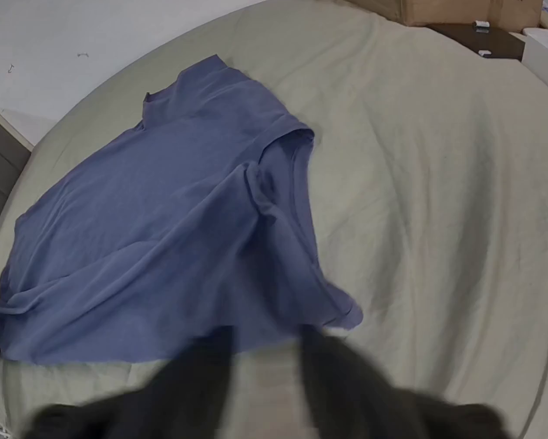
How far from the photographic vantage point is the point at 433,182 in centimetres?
17.8

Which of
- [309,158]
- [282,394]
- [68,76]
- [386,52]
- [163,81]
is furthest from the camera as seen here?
[68,76]

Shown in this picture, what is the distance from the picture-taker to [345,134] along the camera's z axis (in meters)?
0.228

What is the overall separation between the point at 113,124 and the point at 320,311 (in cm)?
53.2

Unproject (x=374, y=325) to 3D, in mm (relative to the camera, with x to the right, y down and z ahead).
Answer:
(66, 68, 142)

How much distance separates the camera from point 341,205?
0.191 metres

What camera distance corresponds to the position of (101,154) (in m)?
0.373

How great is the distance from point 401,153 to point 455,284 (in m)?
0.122

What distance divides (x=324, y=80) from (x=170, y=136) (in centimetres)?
22.1

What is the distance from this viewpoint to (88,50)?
2.104 feet

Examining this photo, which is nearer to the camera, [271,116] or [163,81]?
[271,116]

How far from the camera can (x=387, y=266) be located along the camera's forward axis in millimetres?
159

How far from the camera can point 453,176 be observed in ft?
0.575

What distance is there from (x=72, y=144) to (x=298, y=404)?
0.719 m

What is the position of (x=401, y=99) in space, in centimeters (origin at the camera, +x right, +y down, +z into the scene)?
(14.3, -13.4, 23.5)

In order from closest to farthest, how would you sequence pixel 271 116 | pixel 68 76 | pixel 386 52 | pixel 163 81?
pixel 271 116, pixel 386 52, pixel 163 81, pixel 68 76

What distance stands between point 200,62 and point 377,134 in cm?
37.9

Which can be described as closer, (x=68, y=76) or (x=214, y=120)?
(x=214, y=120)

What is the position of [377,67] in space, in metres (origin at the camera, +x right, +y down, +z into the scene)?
(0.141, -0.205, 0.277)

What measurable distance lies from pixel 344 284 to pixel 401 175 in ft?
0.344

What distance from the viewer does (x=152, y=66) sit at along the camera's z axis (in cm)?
57.8

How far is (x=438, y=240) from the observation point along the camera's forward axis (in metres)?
0.156

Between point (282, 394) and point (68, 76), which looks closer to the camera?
point (282, 394)
